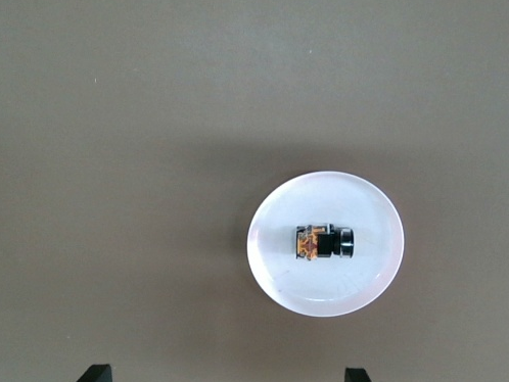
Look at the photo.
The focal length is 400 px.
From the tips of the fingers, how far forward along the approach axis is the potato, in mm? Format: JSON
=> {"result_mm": null}
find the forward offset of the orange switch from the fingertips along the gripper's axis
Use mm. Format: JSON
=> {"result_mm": 297}
